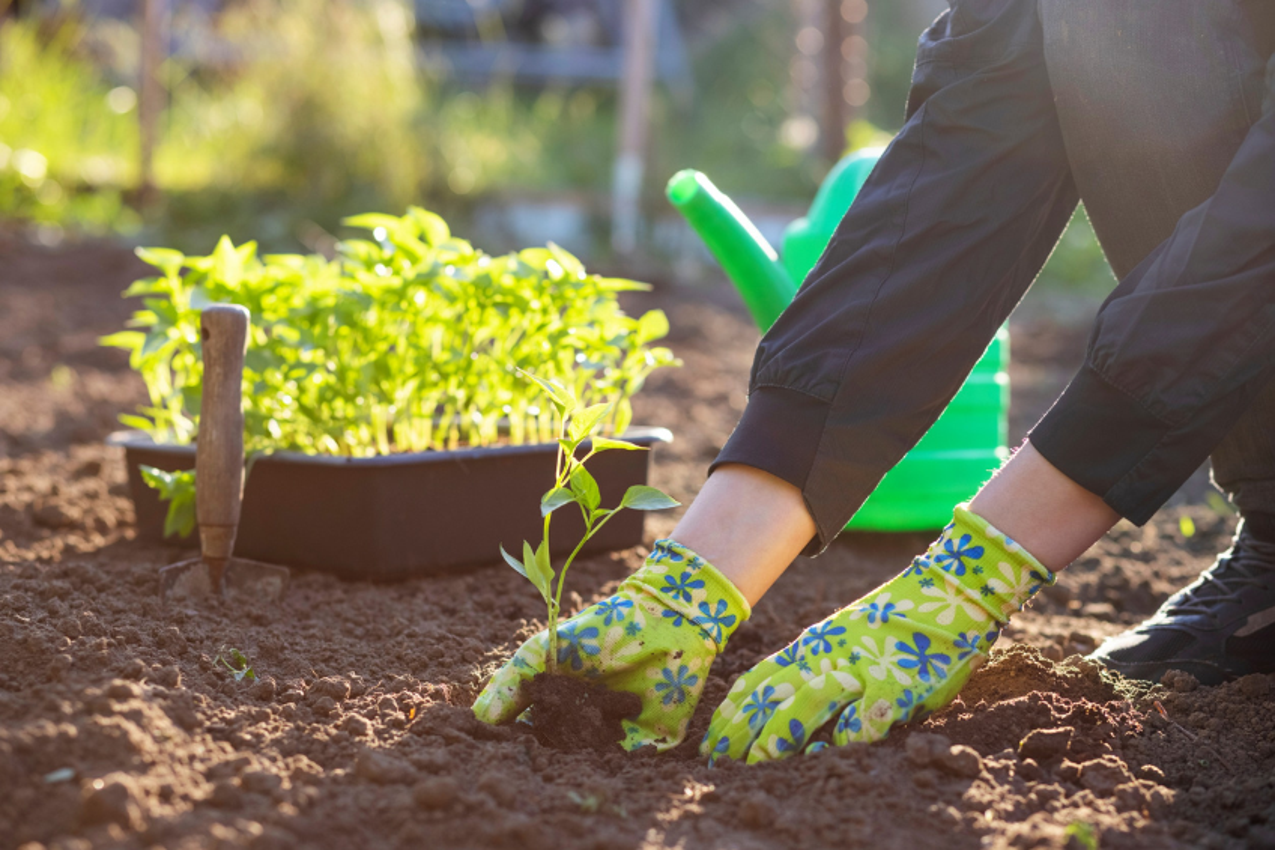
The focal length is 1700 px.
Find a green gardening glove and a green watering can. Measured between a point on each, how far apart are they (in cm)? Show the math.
Green gardening glove: pixel (881, 650), depth ≈ 94.6 cm
Green watering can: pixel (776, 288), depth ≈ 127.2 cm
Gap across the image ≈ 23.1 cm
Depth gap = 127.2 − 94.6 = 32.6 cm
Straight-line distance = √(gap across the image² + depth gap²) = √(23.1² + 32.6²) = 40.0 cm
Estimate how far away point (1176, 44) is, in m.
0.998
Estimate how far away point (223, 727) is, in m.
0.918
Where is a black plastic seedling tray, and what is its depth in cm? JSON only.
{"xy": [400, 504], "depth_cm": 117.0}
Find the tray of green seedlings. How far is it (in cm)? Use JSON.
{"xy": [387, 393], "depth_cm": 121.2}
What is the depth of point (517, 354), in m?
1.194
